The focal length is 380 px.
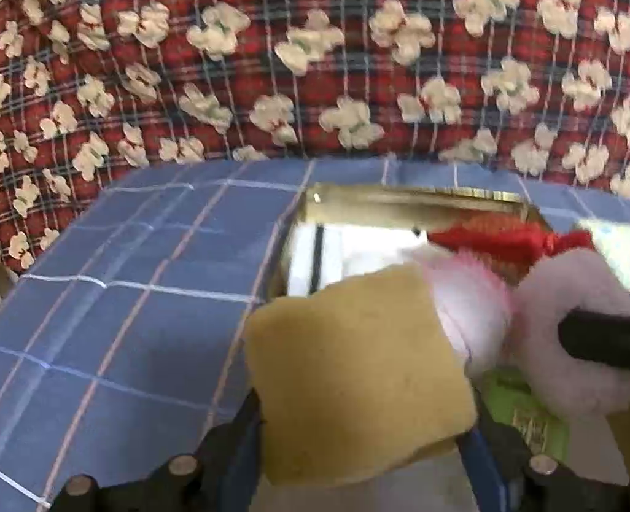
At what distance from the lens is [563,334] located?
0.380ft

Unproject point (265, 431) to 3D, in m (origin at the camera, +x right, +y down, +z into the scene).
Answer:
(-0.015, 0.047, 0.094)

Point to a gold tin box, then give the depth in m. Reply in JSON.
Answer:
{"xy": [411, 196], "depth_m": 0.301}

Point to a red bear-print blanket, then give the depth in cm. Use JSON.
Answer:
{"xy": [374, 31], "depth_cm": 35.6}

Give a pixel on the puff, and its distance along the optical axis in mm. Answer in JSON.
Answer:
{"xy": [585, 286], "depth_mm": 114}

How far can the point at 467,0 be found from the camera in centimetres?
31.2

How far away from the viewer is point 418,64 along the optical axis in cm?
37.5

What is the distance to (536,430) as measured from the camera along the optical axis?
0.135 meters

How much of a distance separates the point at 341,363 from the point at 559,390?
9.5 centimetres

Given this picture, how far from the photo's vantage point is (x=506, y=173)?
0.434 meters

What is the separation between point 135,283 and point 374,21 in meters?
0.349

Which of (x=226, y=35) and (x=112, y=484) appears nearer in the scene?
(x=112, y=484)

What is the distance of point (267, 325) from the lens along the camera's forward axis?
0.364 feet

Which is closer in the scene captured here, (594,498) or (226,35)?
(594,498)

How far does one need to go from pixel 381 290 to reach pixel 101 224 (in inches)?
14.87

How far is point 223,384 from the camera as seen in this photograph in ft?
0.686

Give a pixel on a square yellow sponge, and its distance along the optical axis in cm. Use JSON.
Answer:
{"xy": [356, 374], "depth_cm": 9.6}

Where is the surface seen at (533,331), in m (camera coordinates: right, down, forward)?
(0.087, 0.029, 0.130)

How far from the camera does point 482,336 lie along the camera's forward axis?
14.1 centimetres

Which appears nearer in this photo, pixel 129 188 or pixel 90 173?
pixel 129 188

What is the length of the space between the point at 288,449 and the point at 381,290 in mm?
53
